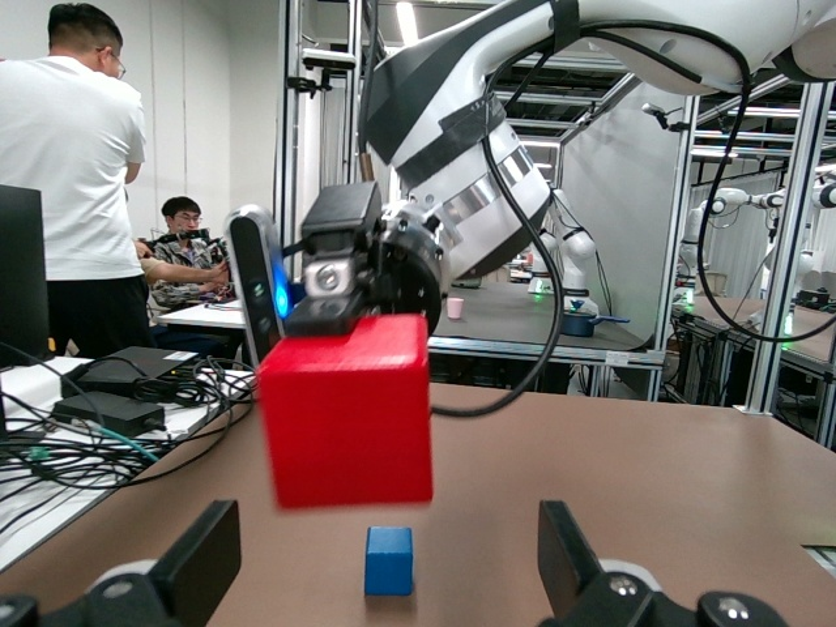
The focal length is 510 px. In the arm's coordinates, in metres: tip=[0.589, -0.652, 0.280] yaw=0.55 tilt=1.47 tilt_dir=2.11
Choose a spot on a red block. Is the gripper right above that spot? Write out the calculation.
Red block: pixel (346, 409)
Spot straight below the gripper: below the image
Gap right in the image ≈ -0.023 m
Gap up in the image ≈ 0.064 m
Image right, in the arm's axes = (cos(yaw), sin(yaw)) = (cos(0.55), sin(0.55)) = (0.853, 0.523)
Image up, in the arm's axes = (-sin(yaw), cos(yaw)) = (-0.523, 0.853)
Move = gap right * image right + gap up * image up = -0.023 * (0.853, 0.523) + 0.064 * (-0.523, 0.853) = (-0.053, 0.043) m
Goal = tip + move = (0.589, -0.652) + (-0.053, 0.043) = (0.536, -0.609) m
Distance to move = sqrt((-0.053)^2 + 0.043^2) = 0.068 m
Lined up (within 0.02 m)? 0.068 >= 0.02, so no
